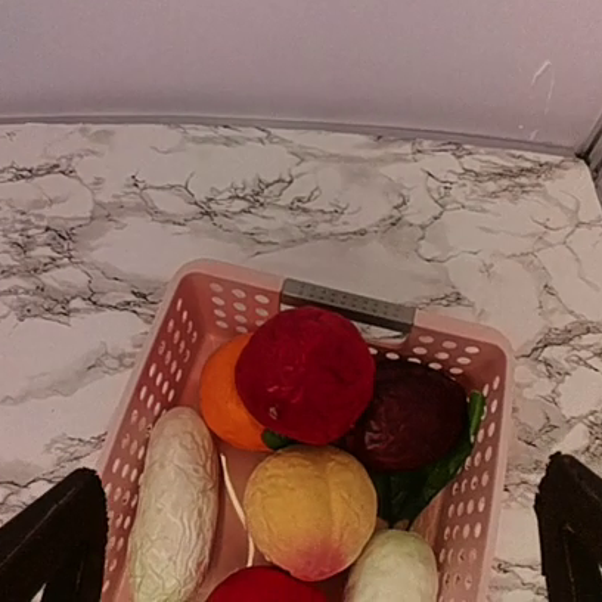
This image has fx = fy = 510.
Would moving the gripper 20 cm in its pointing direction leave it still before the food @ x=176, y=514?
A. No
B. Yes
A
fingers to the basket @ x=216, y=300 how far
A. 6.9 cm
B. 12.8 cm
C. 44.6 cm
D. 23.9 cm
D
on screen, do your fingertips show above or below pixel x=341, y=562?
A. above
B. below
A
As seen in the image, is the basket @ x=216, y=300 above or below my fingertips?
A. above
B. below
A
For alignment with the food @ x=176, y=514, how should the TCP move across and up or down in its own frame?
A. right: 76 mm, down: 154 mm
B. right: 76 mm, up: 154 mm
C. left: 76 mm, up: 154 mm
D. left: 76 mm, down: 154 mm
D
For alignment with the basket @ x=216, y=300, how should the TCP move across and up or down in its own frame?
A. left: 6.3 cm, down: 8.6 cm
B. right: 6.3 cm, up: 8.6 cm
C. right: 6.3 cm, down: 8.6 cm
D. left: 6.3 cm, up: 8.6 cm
A
